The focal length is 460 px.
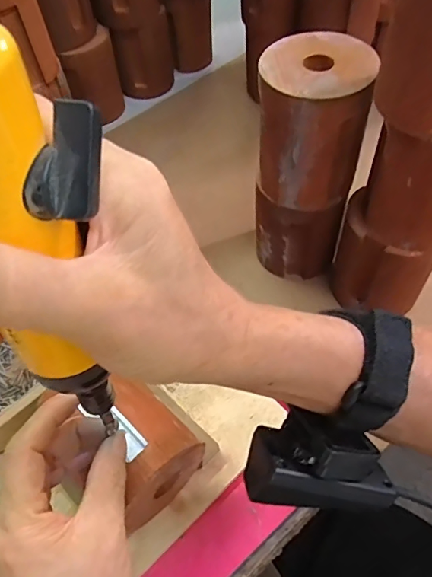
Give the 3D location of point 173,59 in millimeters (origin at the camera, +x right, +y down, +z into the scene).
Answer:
(-57, -311, 626)

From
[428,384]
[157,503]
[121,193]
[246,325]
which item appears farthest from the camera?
[157,503]

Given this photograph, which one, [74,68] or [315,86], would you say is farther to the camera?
[74,68]

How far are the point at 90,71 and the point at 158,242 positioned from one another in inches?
18.82

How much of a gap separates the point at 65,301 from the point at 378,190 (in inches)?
10.41

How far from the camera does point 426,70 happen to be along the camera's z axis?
0.760ft

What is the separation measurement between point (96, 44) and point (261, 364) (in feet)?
1.604

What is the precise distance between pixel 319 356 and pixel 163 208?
3.63 inches

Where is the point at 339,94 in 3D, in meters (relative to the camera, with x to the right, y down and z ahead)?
(0.076, -0.119, 0.282)

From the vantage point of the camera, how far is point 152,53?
58.4 centimetres

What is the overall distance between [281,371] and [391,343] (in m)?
0.056

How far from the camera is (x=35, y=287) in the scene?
0.395 ft

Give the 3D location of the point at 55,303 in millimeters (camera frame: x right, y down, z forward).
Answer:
(-43, 4, 123)

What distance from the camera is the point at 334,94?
0.283 m

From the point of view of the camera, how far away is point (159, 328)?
0.483ft

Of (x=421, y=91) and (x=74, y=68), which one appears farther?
(x=74, y=68)

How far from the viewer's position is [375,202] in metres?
0.334

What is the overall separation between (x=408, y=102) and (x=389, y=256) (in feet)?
0.410

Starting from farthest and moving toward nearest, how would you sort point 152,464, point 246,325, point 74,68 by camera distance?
1. point 74,68
2. point 152,464
3. point 246,325

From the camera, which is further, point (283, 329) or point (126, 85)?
point (126, 85)

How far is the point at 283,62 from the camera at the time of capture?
0.308 meters

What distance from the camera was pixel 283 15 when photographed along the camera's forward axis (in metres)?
0.487

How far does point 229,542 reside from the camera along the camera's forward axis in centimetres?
33.7
